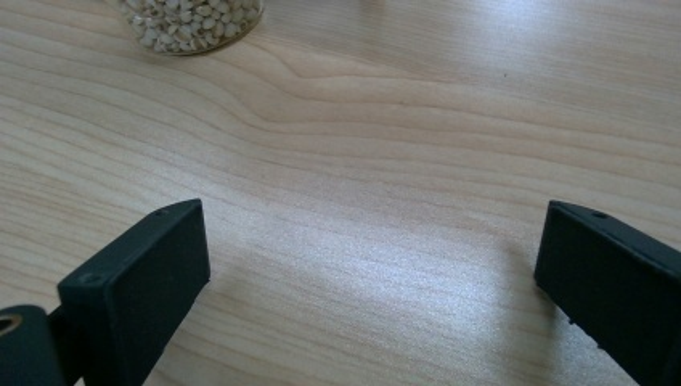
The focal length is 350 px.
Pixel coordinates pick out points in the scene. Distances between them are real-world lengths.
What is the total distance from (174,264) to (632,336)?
0.088m

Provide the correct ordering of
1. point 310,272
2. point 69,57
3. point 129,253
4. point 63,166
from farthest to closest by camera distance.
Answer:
point 69,57 > point 63,166 > point 310,272 > point 129,253

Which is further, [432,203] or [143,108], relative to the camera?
[143,108]

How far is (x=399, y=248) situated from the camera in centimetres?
10.5

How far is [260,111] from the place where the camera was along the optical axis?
133 mm

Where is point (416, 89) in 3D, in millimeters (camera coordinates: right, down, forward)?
(30, -40, 135)

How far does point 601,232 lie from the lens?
67mm

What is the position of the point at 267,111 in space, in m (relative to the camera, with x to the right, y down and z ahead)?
(-0.028, -0.031, 0.133)

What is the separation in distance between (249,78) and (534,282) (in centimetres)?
12.5

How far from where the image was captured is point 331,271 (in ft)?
0.337

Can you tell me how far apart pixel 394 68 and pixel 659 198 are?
99mm

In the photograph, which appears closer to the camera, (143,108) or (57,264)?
(57,264)

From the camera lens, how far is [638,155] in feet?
0.383

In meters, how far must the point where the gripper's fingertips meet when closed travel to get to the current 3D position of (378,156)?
0.021

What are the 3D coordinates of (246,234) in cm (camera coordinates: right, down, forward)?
(-2.9, 1.3, 11.0)

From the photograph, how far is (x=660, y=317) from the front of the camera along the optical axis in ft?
0.188

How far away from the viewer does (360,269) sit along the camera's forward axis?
10.3cm

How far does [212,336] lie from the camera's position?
95 millimetres

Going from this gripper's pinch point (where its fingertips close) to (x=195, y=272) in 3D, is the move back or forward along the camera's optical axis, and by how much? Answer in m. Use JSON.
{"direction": "back", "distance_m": 0.032}

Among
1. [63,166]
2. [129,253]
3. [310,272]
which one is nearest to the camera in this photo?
[129,253]

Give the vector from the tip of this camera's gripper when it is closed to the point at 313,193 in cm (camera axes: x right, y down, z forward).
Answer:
(-1.7, -0.6, 0.3)

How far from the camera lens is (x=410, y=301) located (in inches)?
3.84

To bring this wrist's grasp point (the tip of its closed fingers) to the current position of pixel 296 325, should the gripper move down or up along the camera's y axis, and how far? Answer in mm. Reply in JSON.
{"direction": "down", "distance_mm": 30}

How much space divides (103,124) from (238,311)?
0.094 meters

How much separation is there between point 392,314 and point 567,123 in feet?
0.307

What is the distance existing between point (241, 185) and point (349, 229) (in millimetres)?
40

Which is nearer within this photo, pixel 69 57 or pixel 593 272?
pixel 593 272
